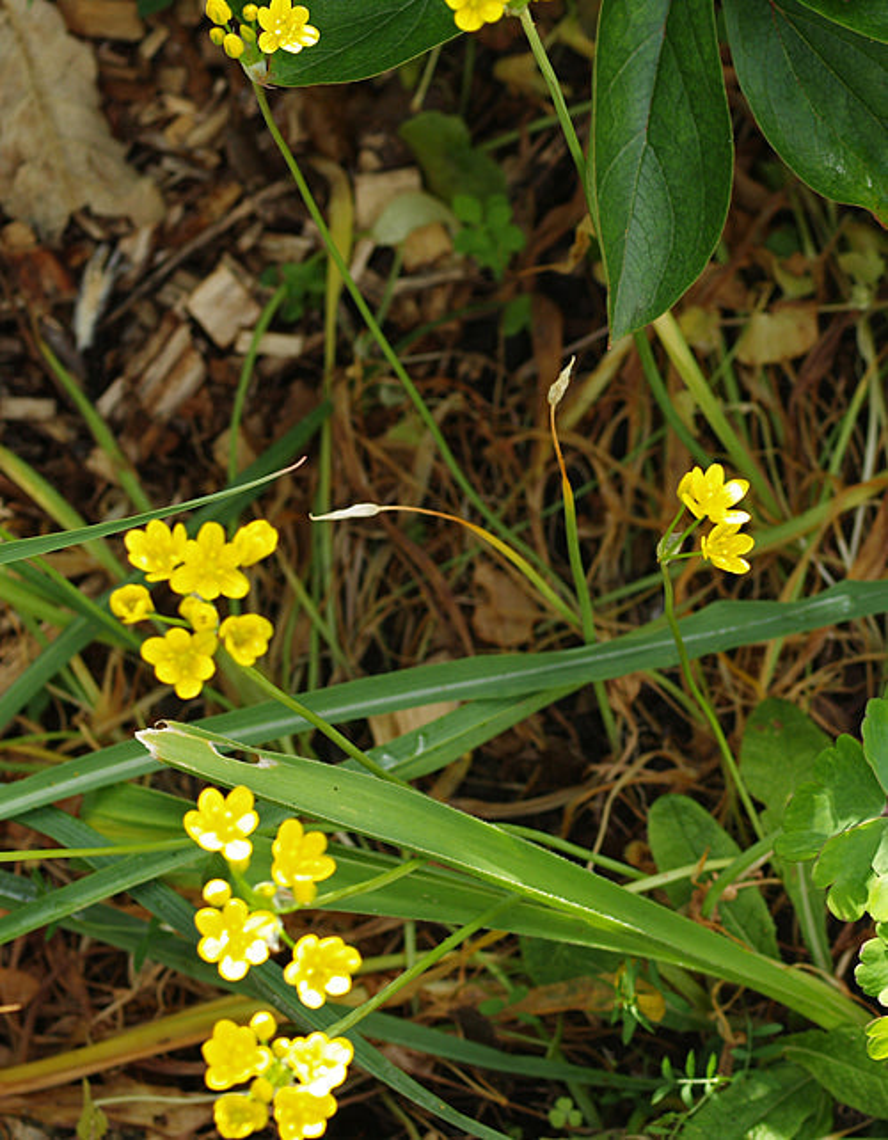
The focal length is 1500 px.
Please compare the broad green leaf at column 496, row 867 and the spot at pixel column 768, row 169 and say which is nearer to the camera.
broad green leaf at column 496, row 867
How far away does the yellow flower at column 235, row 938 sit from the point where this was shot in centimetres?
34.1
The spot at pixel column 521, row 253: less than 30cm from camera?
nope
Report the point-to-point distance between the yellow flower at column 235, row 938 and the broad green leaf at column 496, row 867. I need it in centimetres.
8.0
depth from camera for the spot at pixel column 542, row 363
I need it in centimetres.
57.2
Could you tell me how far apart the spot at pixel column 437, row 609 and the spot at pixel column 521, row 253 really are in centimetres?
14.2
